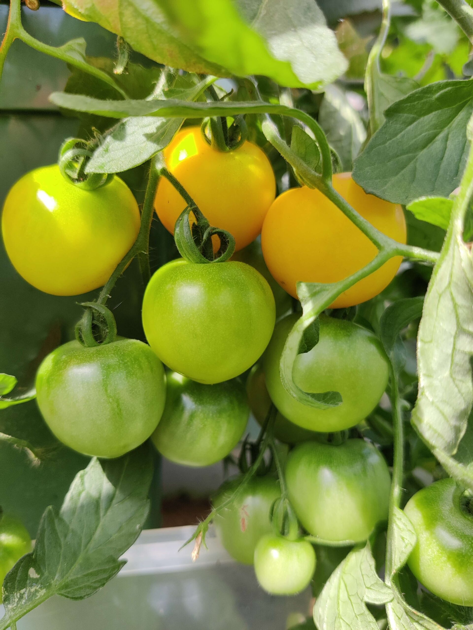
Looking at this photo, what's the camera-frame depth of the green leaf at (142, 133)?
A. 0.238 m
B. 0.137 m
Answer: B.
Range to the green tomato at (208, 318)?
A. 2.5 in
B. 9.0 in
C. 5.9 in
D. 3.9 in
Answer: C.
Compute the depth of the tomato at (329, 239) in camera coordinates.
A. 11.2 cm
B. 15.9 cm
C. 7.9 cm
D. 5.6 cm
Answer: B.
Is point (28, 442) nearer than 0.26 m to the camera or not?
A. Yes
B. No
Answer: A.
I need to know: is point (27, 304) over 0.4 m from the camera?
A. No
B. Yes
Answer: A.
